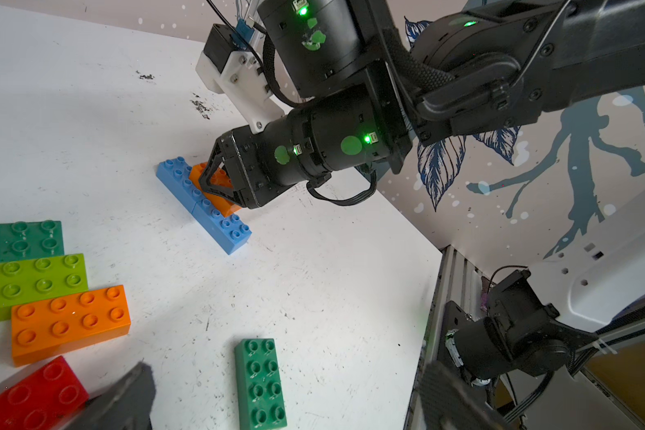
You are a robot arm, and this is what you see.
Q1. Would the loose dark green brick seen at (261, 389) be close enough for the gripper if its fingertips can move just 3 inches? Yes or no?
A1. no

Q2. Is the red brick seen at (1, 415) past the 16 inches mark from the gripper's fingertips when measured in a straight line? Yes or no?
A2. no

